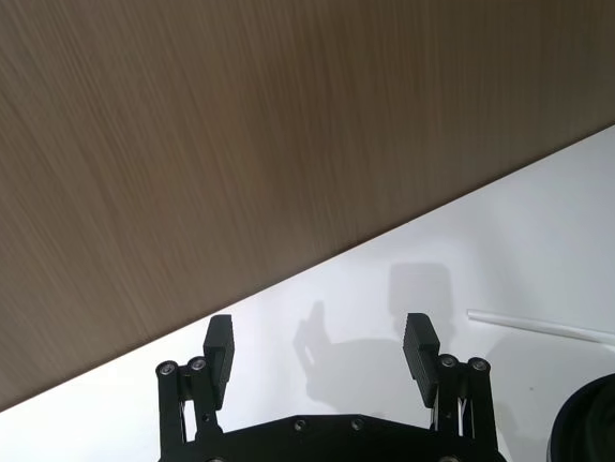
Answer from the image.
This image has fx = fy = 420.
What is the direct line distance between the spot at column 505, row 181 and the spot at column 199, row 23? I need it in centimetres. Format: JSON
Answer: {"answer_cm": 37.8}
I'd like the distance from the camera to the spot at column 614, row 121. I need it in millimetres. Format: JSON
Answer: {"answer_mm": 573}
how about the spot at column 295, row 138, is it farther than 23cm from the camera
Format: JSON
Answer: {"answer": true}
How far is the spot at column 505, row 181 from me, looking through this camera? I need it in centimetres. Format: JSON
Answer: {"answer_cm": 50.1}
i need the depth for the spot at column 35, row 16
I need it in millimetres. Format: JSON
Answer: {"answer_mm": 268}
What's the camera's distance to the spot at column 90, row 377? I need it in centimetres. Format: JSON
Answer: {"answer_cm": 36.0}
